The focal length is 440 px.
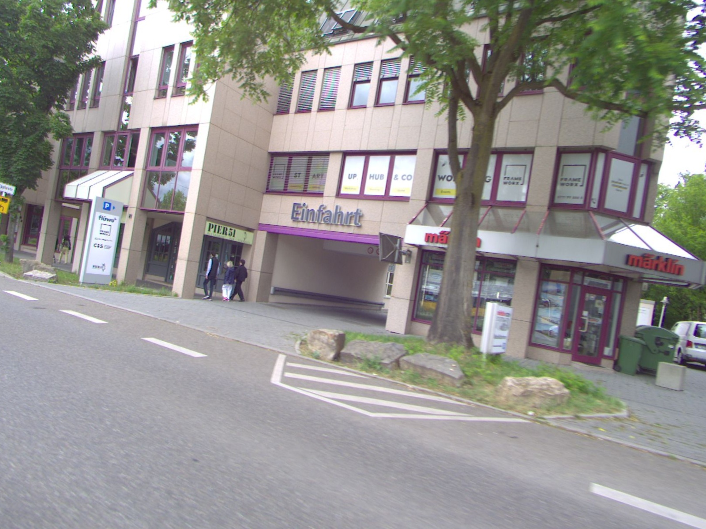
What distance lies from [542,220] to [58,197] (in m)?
22.3

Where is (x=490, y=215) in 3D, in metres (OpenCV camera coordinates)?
(4.22, -1.46, 13.68)

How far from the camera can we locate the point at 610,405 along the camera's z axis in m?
6.97

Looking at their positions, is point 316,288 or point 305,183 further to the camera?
point 316,288

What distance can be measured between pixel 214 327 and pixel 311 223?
8109 mm

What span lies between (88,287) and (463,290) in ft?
40.3

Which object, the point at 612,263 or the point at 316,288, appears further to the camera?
the point at 316,288

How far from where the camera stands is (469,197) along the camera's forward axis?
355 inches

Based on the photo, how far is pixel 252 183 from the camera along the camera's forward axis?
59.2ft

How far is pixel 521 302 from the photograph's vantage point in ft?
42.0

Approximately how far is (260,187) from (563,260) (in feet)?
39.8

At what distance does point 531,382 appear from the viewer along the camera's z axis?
6.71 m

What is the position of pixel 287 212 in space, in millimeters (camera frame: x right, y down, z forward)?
(-2714, -2048, 17913)

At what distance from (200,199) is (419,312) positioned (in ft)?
29.1

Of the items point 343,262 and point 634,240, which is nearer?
point 634,240

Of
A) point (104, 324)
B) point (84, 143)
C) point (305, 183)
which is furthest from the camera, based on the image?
point (84, 143)

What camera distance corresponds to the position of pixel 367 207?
16.0m

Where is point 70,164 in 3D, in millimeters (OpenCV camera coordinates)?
(-14041, -4799, 21258)

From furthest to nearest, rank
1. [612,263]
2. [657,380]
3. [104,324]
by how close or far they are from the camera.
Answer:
1. [657,380]
2. [612,263]
3. [104,324]

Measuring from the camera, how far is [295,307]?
744 inches

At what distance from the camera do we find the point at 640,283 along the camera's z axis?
13600 millimetres

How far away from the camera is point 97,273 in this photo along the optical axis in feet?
49.7

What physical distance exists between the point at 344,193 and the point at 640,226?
31.2 ft
